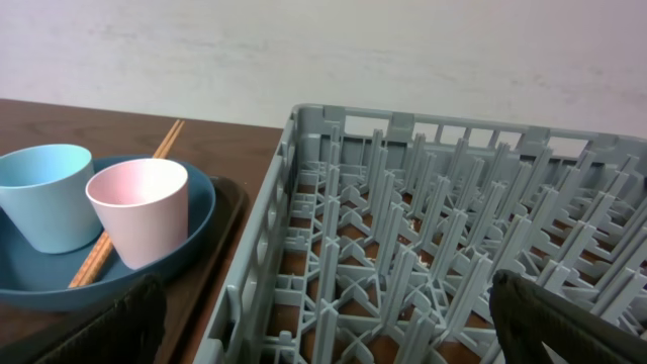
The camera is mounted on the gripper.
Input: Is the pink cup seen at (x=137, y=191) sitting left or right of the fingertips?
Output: left
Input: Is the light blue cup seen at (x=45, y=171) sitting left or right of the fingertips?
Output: left
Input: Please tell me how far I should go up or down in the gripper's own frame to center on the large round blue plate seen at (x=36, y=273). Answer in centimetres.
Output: down: 12.2 cm
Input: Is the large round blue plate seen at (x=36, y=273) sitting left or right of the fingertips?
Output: left
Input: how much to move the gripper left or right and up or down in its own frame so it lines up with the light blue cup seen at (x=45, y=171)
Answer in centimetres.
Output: left: 25.8 cm; down: 4.7 cm
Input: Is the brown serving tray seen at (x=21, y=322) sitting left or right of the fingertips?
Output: left
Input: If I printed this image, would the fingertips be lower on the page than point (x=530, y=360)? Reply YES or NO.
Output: NO
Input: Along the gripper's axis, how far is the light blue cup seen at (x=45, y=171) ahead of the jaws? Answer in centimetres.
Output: 20.6 cm
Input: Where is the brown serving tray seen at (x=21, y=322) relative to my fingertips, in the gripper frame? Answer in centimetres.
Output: left: 23.1 cm; down: 13.2 cm; forward: 11.0 cm
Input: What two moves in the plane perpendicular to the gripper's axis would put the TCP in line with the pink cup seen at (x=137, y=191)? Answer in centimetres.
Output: left: 17.1 cm; down: 6.4 cm
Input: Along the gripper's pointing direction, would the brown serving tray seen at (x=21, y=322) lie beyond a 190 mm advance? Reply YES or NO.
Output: NO
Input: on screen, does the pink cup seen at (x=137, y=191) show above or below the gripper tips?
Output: above
